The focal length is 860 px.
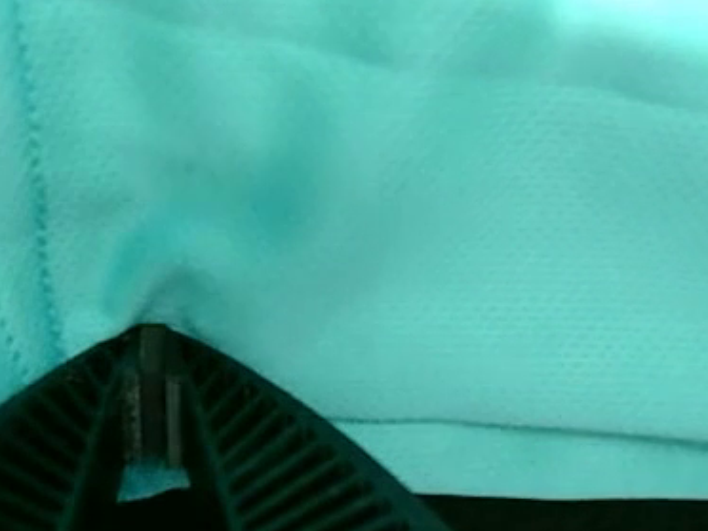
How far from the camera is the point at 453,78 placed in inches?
4.75

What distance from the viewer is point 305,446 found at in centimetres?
10.2

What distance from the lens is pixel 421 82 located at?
120 millimetres

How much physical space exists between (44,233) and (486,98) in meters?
0.06

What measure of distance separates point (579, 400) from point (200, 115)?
71 millimetres

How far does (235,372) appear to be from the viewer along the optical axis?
113 mm

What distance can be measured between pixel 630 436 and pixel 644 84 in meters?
0.06

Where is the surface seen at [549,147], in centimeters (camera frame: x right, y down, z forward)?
(2.7, -1.7, 12.7)

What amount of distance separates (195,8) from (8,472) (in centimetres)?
6.1

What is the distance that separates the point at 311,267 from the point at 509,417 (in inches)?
1.54

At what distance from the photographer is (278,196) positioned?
0.12 m

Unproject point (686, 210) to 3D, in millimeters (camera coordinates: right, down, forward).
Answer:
(48, -8, 133)

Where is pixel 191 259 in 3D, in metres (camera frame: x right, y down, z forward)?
(-0.023, -0.001, 0.122)

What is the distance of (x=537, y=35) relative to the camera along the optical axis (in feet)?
0.39

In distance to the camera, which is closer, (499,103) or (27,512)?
(27,512)

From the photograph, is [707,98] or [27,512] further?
[707,98]

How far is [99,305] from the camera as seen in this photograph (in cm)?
12.1

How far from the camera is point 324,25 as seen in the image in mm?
114

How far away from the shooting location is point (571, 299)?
0.13 m
